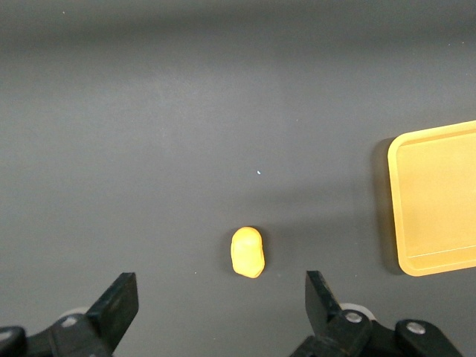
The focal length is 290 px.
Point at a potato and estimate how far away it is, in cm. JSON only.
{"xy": [246, 252], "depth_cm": 48.9}
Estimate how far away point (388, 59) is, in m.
0.495
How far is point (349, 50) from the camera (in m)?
0.493
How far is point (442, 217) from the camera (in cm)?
52.9
